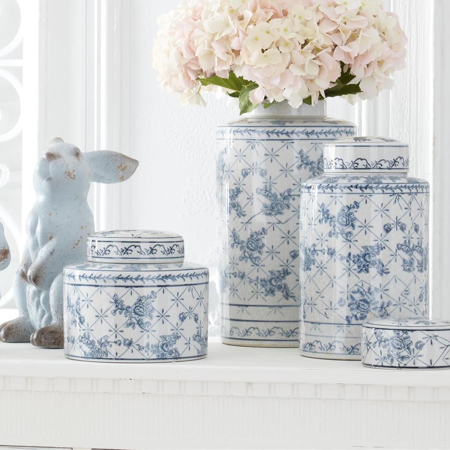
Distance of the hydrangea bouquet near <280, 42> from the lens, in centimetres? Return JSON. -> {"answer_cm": 178.6}
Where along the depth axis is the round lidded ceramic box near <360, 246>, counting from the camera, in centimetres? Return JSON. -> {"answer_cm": 171.1}
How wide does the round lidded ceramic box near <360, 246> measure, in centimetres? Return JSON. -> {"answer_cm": 17.1}
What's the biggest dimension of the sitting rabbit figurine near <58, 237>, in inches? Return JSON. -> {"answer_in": 10.8}
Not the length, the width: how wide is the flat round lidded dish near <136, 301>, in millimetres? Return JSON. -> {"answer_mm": 186}
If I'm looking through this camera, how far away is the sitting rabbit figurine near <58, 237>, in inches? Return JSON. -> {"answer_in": 71.4}
